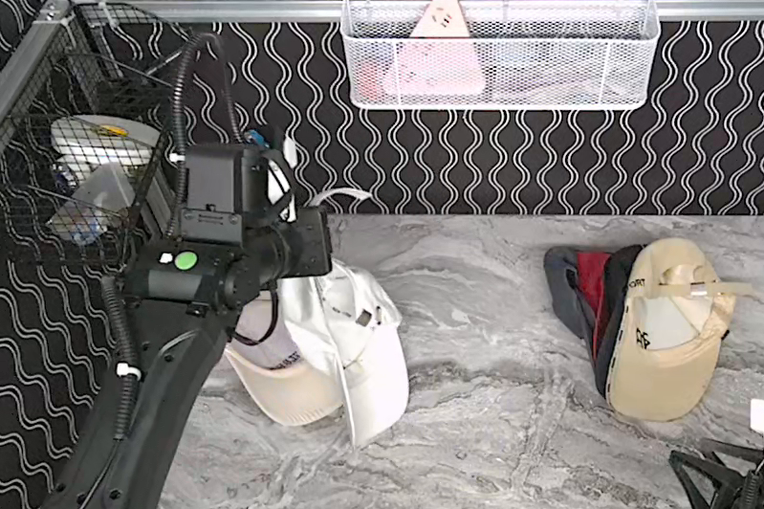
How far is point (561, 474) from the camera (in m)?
0.942
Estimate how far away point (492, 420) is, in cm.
99.0
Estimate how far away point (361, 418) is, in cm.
95.8
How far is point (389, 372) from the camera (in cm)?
95.6
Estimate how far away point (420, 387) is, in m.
1.025
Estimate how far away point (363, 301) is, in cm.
88.3
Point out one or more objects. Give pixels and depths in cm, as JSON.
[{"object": "pink triangular card", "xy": [428, 69], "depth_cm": 89.4}]
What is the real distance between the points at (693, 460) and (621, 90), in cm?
49.6
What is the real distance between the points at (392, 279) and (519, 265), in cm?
20.8
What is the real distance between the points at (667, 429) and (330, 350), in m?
0.477
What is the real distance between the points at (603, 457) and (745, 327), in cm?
31.7
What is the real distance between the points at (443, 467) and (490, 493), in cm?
7.1
